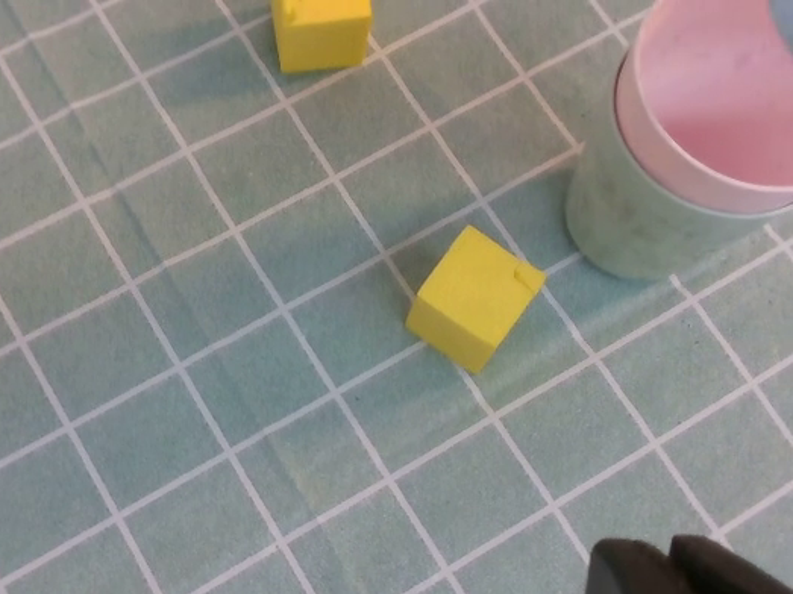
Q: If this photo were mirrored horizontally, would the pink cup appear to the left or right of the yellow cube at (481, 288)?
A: Left.
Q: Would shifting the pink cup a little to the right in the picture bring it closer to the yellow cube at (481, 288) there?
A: No.
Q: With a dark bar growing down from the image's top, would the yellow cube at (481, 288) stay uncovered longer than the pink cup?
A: Yes.
